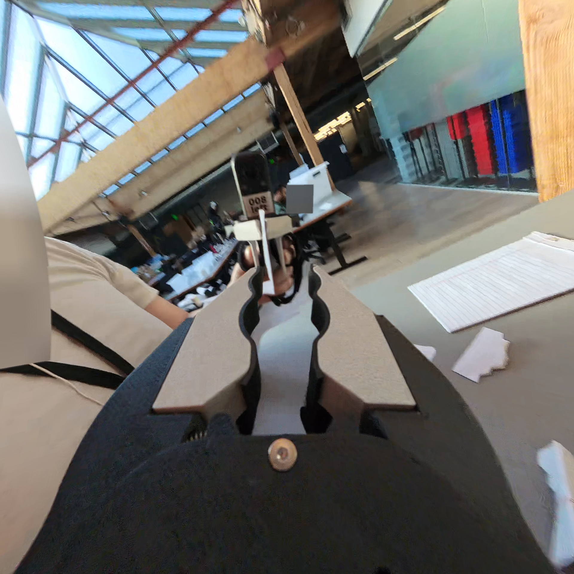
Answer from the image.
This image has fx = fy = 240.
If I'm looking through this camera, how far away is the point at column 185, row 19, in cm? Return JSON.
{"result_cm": 484.7}

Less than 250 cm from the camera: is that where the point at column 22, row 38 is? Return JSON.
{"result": false}

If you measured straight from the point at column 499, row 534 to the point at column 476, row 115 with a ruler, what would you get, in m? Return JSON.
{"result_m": 4.075}

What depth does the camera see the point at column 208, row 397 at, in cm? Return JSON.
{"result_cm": 6.5}

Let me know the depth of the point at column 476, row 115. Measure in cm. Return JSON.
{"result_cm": 281.3}

